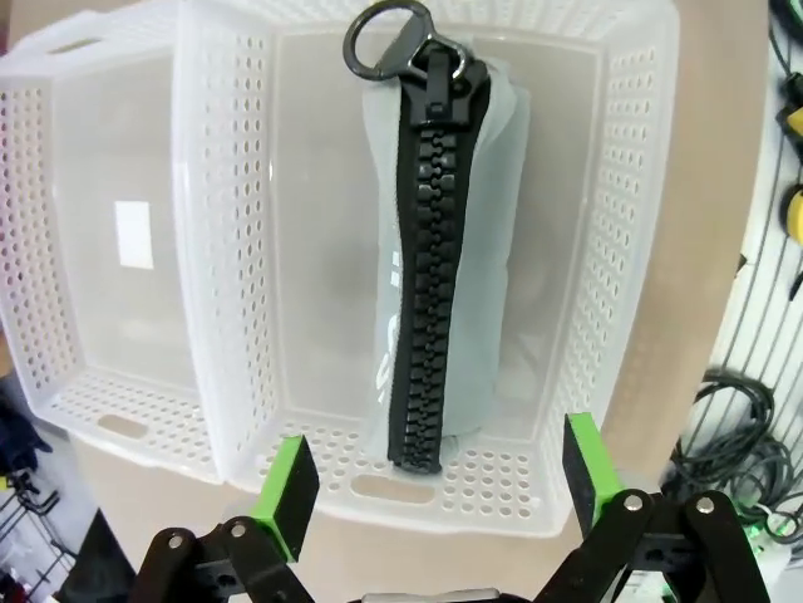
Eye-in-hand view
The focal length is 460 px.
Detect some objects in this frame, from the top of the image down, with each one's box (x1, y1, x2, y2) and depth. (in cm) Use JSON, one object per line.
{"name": "white plastic basket", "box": [38, 0, 679, 536], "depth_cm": 26.3}
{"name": "white plastic basket", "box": [0, 3, 221, 482], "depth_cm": 32.9}
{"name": "black cable bundle", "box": [662, 369, 803, 559], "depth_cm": 41.7}

